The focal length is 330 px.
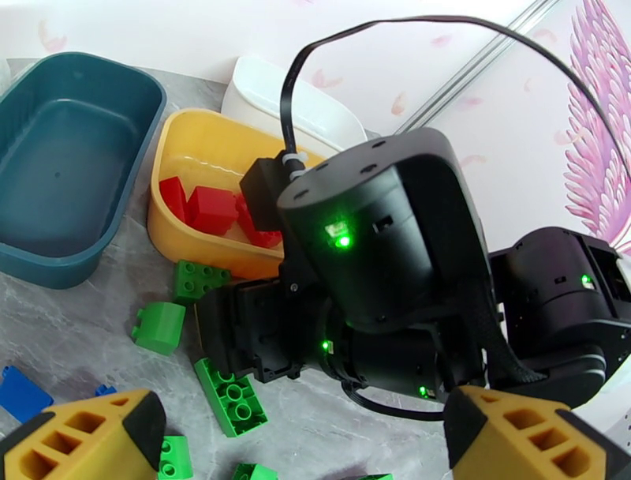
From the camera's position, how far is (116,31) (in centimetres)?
31.3

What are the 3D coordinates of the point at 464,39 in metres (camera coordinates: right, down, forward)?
(0.347, -0.454, 0.544)

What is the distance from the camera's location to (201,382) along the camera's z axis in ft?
0.750

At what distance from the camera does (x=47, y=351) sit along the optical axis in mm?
169

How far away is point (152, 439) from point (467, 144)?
778mm

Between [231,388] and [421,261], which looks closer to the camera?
[421,261]

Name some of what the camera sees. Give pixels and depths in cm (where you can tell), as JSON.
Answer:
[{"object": "white tub", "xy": [292, 103]}, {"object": "teal tub", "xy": [71, 166], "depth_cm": 24.8}]

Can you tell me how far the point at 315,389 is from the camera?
295mm

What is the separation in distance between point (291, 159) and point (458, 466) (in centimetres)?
19.9

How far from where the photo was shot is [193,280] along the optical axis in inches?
10.17

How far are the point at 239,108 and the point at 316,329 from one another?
318 mm

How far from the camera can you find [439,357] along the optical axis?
128mm

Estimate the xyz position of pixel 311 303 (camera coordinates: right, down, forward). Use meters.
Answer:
(0.003, 0.032, 0.191)

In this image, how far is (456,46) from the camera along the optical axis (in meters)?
0.561

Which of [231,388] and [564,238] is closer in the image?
[564,238]

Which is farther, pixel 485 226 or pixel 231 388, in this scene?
pixel 485 226

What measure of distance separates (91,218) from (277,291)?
182 millimetres

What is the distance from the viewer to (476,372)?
0.404ft
